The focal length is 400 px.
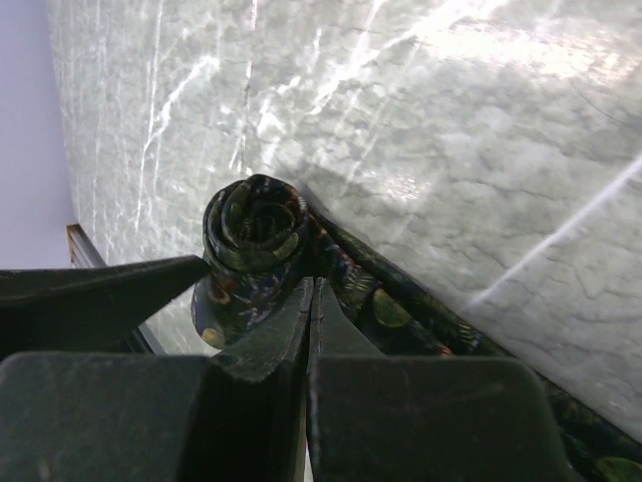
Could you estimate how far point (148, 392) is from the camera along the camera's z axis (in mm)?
32

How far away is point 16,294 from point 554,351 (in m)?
0.17

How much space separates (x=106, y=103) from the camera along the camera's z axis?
41.5cm

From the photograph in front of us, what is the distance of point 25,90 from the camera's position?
569mm

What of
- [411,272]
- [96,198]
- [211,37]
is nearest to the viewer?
[411,272]

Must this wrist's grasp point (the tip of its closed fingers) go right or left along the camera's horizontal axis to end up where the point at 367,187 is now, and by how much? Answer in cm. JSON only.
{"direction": "right", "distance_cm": 2.2}

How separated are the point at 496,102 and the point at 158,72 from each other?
0.27 meters

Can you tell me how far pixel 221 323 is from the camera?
179mm

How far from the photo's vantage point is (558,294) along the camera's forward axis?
123mm

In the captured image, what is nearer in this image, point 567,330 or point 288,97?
point 567,330

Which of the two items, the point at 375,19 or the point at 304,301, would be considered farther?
the point at 375,19

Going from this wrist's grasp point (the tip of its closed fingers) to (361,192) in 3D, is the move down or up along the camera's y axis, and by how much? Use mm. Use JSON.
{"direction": "up", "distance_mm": 39}

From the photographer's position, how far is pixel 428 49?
0.14 m

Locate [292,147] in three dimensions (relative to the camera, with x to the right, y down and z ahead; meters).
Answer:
(-0.019, -0.047, 0.204)

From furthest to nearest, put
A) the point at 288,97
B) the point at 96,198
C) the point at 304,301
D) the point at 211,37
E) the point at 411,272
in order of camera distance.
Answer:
the point at 96,198 → the point at 211,37 → the point at 288,97 → the point at 411,272 → the point at 304,301

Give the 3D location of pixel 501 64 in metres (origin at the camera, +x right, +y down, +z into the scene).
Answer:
(0.054, -0.054, 0.122)

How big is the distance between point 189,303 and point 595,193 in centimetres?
32.3

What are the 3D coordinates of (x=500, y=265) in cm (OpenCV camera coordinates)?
(5.9, 0.9, 13.5)

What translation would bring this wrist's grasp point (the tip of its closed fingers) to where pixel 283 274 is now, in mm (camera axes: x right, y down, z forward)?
(-14, -3, 25)

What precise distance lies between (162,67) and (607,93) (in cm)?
29.6

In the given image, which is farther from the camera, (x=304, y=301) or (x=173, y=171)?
(x=173, y=171)

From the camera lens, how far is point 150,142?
0.34 meters

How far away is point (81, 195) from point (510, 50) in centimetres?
63.6

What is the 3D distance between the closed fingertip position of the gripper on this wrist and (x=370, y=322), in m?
0.04

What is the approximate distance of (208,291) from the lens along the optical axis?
0.579 ft

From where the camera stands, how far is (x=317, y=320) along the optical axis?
101 millimetres

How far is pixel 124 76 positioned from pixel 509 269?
374 mm
